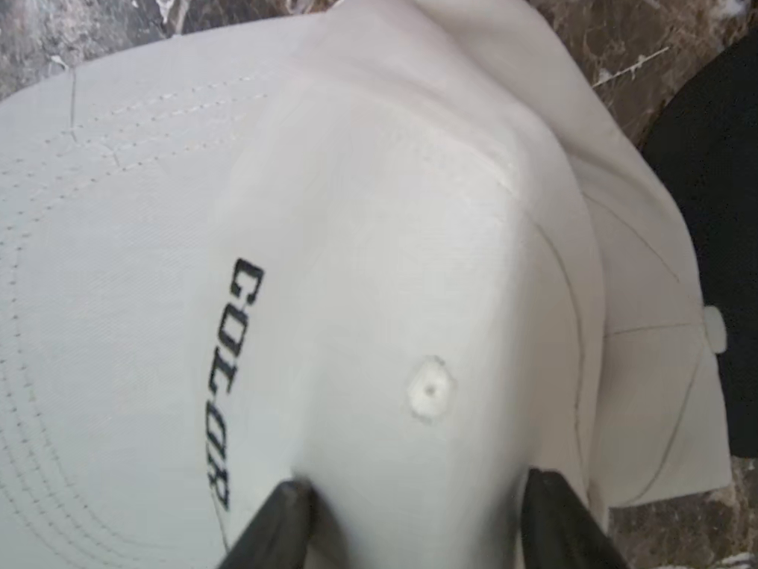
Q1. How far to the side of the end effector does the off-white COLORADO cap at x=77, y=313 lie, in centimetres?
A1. left: 10.5

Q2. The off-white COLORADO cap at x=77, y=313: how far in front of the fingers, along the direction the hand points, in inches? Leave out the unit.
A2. 2.4

